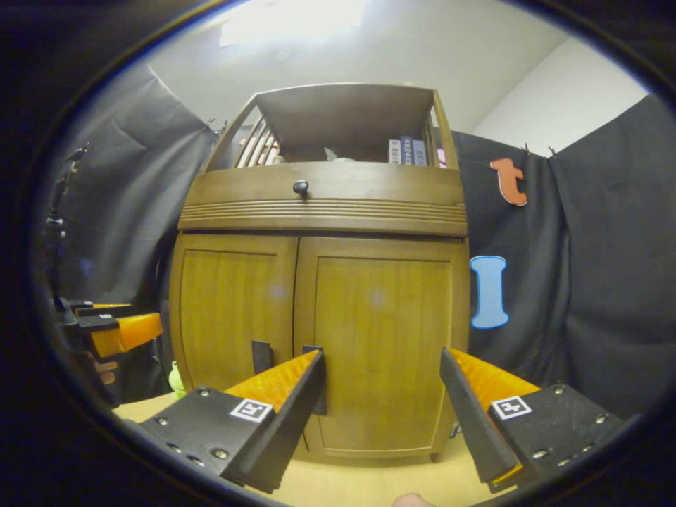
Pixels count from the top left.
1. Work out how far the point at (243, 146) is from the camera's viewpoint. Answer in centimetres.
58.1 cm, roughly.
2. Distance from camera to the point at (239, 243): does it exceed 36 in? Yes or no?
no
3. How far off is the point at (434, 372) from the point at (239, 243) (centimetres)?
~40.3 cm
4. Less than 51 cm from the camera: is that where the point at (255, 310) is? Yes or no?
yes
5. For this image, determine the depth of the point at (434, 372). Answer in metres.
Approximately 0.288 m.
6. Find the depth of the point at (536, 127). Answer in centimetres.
Roughly 86.9 cm from the viewpoint.
